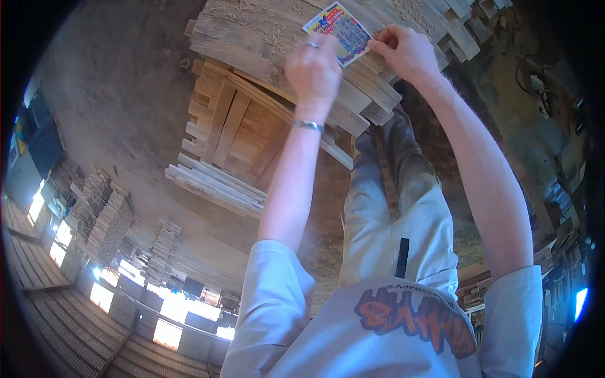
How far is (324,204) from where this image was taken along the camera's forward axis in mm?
1525

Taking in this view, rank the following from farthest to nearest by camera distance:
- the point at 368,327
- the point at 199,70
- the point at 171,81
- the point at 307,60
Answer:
1. the point at 171,81
2. the point at 199,70
3. the point at 307,60
4. the point at 368,327

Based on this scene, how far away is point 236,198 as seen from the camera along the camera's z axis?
2.155 feet

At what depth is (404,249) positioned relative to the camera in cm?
39.9

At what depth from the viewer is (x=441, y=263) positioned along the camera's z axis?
344 millimetres

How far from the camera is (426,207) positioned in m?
0.42

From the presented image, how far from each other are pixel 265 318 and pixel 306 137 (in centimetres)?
25.2

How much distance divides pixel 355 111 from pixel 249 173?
46.4 centimetres

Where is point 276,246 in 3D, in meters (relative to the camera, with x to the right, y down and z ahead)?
(-0.036, 0.068, 0.266)

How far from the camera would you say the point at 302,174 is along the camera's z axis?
0.29 meters

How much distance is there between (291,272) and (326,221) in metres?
1.42

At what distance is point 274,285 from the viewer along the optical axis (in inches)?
8.83

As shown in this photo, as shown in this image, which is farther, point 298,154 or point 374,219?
point 374,219

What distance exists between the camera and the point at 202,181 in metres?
0.63

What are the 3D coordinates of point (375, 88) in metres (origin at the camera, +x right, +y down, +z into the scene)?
(0.136, -0.204, 0.298)

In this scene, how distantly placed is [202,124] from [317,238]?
157.0 centimetres

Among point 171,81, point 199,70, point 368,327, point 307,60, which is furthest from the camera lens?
point 171,81

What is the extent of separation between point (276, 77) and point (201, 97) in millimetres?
319

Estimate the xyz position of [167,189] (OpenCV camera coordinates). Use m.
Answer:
(-1.571, -0.095, 1.856)

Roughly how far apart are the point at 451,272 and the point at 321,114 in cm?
44.1

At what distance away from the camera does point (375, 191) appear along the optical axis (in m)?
0.63

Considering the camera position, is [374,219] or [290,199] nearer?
[290,199]

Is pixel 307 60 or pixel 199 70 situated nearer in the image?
pixel 307 60
